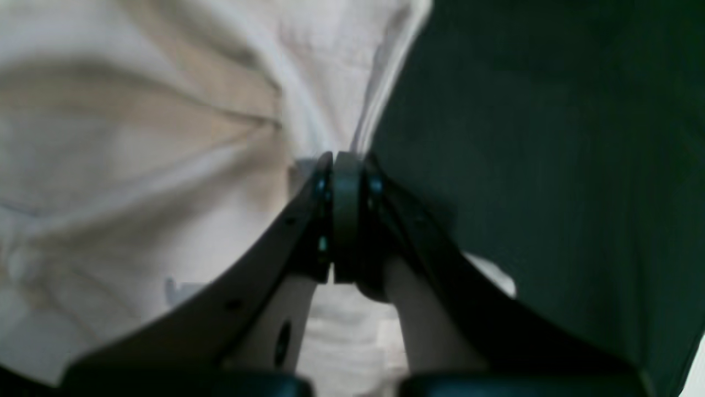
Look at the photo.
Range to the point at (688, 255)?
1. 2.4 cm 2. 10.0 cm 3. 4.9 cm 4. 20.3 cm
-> 4
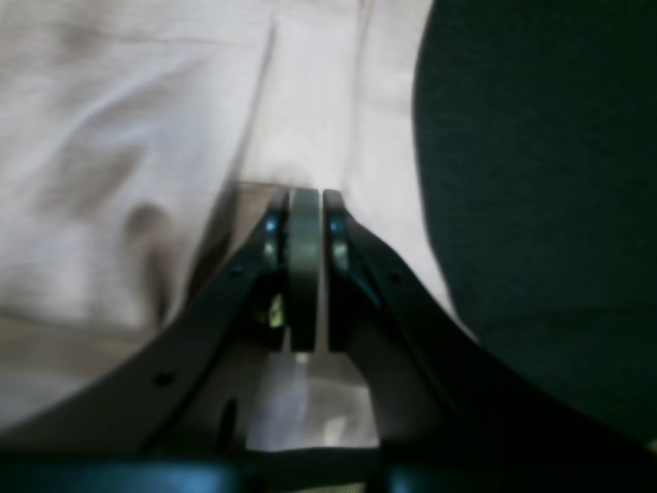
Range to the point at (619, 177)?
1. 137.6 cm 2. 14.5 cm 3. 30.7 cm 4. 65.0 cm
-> 2
